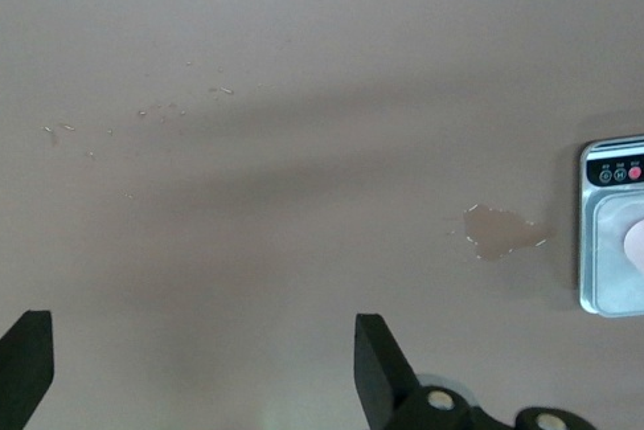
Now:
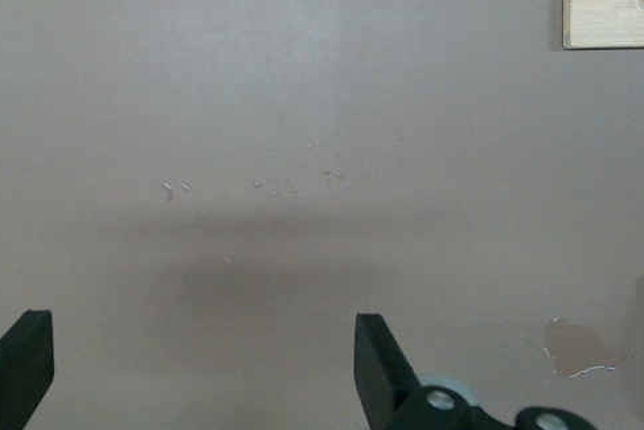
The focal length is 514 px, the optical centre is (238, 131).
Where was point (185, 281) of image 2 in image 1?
[90, 222]
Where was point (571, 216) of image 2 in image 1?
[483, 97]
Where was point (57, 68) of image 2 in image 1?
out of view
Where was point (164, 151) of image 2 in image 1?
[37, 93]
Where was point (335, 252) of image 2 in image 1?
[237, 171]
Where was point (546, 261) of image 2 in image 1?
[461, 149]
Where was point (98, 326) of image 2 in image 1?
[14, 278]
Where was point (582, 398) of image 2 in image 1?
[507, 278]
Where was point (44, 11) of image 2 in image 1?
out of view
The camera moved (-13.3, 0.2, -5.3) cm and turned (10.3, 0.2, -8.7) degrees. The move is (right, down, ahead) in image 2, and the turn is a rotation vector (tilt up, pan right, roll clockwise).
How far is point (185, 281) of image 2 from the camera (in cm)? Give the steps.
In image 1: (90, 222)
Lens distortion: small
Without the rotation = (90, 222) rotated by (-10.3, -0.2, 8.7) degrees = (61, 296)
Shift in x = 61 - 185 = -124 px
Pixels from centre = 61 - 238 = -177 px
Depth = (focal length * move right - pixels from centre * move ahead) / shift = (514 * (-13.3) - (-177) * (-5.3)) / (-124) = (-6836.2 - 938.1) / (-124) = -7774.3 / (-124) = 62.7 cm
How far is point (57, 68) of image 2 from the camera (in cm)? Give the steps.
In image 1: out of view, so can't triangulate
Depth by eye ~ 61.4 cm
